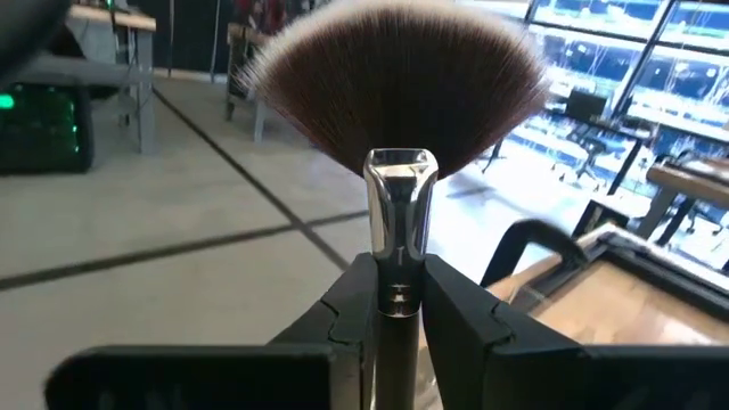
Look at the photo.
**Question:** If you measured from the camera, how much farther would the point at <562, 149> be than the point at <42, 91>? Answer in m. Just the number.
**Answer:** 1.87

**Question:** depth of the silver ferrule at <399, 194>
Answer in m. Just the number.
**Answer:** 0.09

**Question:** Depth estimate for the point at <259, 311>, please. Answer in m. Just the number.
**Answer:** 1.42

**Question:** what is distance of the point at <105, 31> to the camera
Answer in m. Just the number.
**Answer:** 2.14

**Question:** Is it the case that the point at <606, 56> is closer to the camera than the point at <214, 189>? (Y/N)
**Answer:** N.

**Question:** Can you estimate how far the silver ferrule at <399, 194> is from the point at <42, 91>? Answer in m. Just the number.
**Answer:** 2.43

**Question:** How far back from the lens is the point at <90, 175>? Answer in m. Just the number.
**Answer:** 2.03

